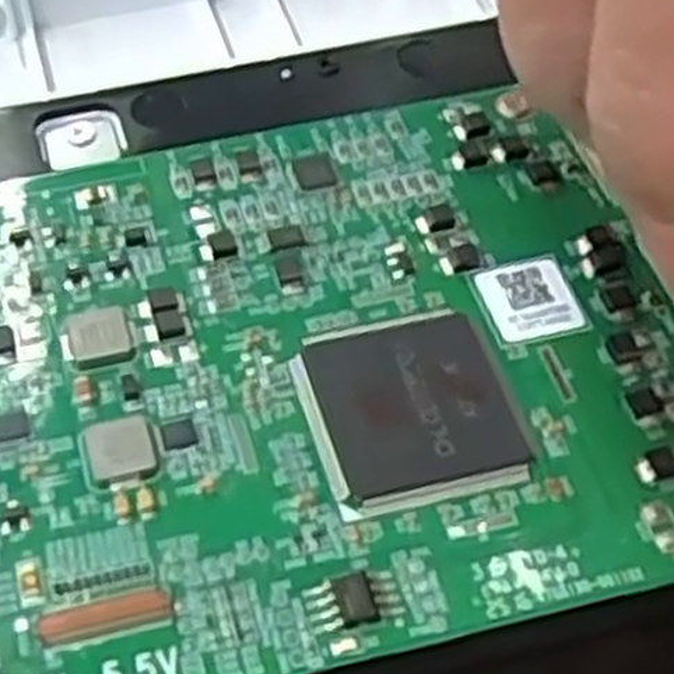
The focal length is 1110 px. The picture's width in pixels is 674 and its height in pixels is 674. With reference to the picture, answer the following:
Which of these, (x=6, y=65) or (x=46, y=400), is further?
(x=6, y=65)

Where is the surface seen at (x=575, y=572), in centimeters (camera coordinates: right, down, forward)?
(2.3, 2.3, 11.5)

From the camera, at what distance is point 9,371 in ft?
0.401

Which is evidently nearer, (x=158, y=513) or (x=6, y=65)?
(x=158, y=513)

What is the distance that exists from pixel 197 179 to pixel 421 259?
0.098 ft

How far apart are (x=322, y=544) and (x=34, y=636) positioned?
0.098ft

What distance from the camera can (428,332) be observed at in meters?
0.129

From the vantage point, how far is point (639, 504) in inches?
4.74

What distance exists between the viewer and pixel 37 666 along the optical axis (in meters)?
0.105

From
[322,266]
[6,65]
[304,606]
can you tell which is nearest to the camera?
[304,606]

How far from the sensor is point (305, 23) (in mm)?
187

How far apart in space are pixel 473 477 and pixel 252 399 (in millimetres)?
25

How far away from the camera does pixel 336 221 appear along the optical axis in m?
0.139

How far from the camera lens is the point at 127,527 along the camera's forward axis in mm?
113

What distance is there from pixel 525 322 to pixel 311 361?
0.084 feet

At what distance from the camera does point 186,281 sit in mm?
131

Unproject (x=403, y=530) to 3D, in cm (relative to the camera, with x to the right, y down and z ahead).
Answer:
(0.6, 2.0, 11.6)

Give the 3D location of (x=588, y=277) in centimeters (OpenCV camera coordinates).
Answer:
(2.9, -0.7, 13.7)

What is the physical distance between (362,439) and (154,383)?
2.4 centimetres

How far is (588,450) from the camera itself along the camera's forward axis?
0.123 m

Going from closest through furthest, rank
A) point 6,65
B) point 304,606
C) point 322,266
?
point 304,606 → point 322,266 → point 6,65

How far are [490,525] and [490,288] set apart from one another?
0.030m
